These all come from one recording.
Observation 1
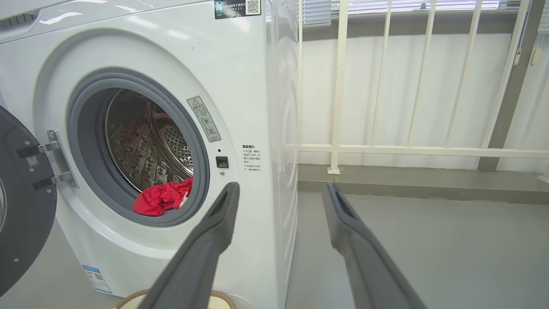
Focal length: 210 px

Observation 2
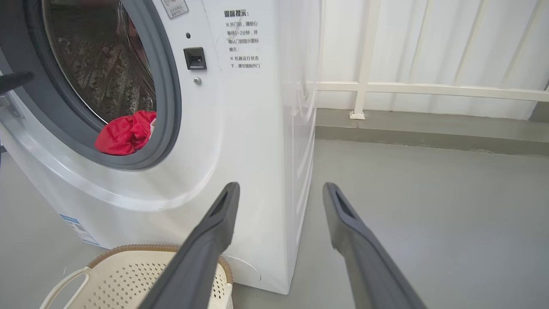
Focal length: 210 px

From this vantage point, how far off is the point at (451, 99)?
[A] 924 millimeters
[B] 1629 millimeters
A
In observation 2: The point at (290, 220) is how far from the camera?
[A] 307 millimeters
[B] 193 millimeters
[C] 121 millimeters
A
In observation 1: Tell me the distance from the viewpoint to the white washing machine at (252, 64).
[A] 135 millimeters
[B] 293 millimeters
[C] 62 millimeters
B
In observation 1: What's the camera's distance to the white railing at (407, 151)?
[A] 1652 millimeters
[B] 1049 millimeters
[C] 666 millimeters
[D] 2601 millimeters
B
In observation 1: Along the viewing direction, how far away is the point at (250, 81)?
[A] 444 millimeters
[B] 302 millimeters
B
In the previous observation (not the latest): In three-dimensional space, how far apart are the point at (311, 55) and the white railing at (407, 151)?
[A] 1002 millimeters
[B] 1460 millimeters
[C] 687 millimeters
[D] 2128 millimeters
C
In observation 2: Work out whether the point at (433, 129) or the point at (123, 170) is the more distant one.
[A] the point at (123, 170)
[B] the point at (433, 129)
B
